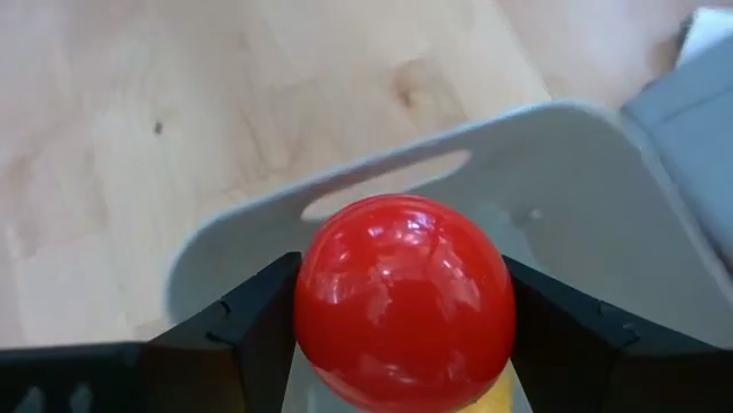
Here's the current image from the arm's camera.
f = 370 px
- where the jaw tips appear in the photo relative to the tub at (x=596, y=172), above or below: below
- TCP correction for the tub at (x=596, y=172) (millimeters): right by 64, then up by 26
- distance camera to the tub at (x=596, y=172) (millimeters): 120
